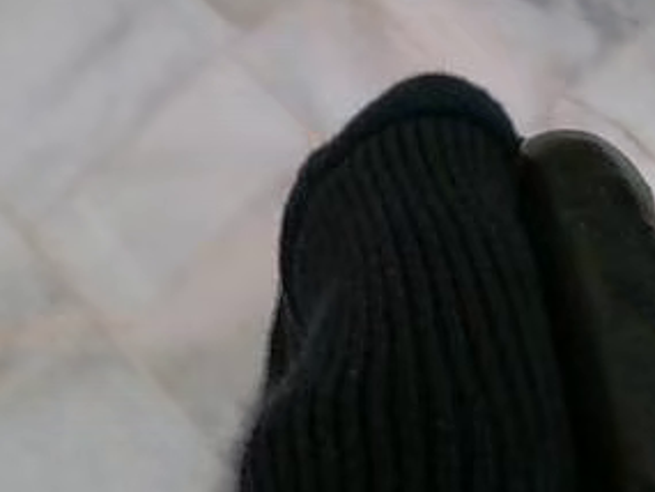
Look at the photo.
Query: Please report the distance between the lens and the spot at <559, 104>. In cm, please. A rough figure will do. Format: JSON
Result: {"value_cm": 84}
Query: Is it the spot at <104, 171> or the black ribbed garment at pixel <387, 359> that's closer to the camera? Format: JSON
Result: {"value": "black ribbed garment at pixel <387, 359>"}
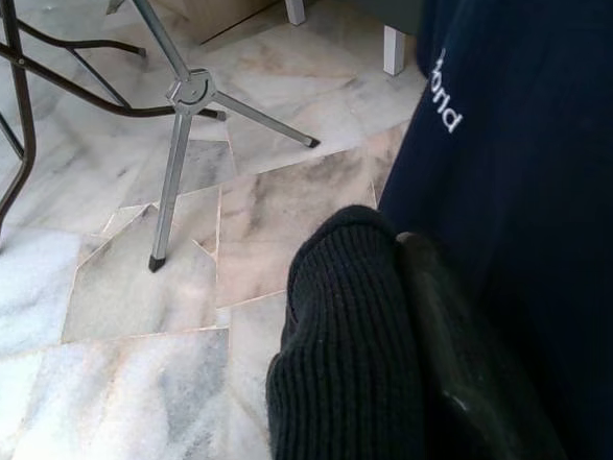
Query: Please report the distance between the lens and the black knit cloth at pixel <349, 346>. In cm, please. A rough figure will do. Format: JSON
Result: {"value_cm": 6}
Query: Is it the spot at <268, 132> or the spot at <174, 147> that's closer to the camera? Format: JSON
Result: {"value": "spot at <174, 147>"}
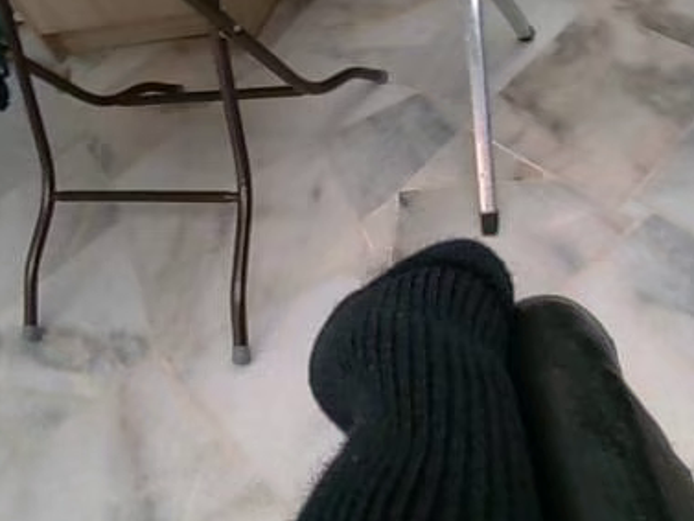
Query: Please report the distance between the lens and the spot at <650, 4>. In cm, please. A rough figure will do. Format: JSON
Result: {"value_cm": 124}
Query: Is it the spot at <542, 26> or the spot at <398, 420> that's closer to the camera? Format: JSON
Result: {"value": "spot at <398, 420>"}
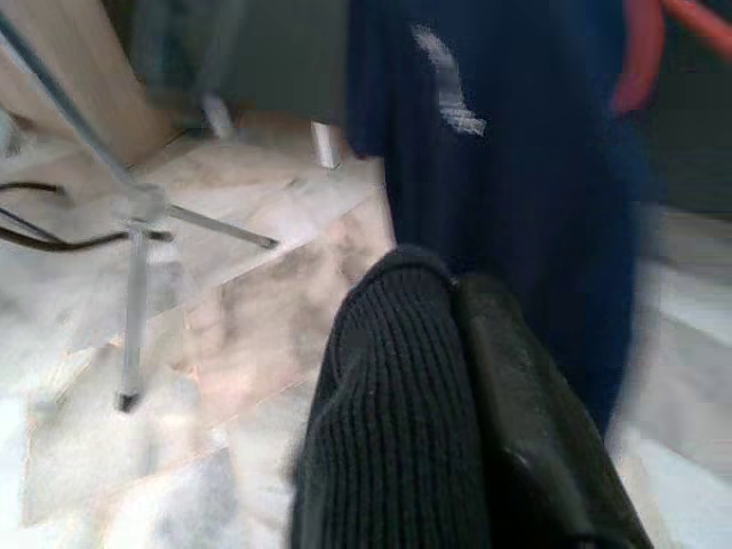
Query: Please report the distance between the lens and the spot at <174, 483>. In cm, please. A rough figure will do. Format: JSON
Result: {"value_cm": 75}
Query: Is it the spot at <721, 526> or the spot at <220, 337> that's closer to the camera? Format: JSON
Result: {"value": "spot at <721, 526>"}
